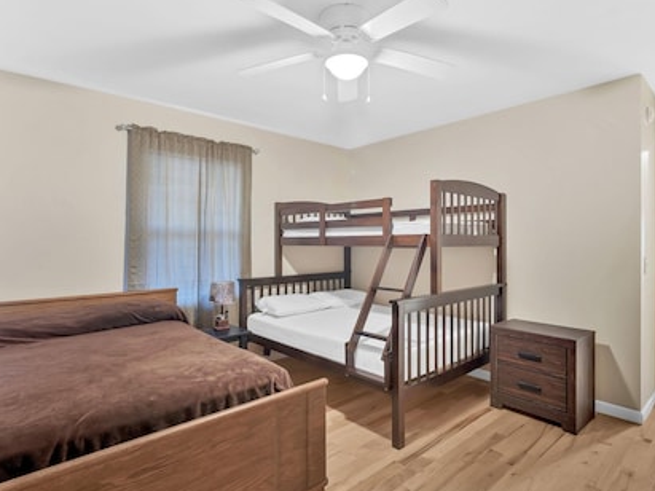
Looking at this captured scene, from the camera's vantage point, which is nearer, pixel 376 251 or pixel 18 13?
pixel 18 13

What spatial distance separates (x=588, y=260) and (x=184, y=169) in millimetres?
3340

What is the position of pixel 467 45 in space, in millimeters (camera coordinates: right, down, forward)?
(819, -1161, 2171)

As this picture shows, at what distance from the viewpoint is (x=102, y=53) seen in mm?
2479

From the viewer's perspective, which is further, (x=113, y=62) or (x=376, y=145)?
(x=376, y=145)

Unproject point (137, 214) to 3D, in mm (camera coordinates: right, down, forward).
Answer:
(-1496, -259, 3267)

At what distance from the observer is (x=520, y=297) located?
3.18m

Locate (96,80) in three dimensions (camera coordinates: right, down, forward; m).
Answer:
(-1.65, -1.20, 2.93)

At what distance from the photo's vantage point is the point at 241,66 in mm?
2610

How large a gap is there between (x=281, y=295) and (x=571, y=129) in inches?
113

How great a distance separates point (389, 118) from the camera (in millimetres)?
3644

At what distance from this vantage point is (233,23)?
2042 mm

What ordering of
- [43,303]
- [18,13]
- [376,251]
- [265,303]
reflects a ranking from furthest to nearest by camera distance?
[376,251]
[265,303]
[43,303]
[18,13]

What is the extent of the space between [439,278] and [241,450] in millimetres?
1619

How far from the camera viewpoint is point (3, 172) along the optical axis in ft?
9.16

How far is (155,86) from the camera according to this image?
303 cm

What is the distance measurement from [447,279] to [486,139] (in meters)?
1.35

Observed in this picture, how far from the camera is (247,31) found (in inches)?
83.1

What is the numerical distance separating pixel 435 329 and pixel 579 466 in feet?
3.45

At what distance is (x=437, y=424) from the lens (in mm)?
2648

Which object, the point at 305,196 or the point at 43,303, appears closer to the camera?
the point at 43,303

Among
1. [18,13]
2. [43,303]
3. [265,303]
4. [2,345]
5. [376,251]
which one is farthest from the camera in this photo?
[376,251]

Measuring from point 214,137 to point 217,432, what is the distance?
9.26 feet
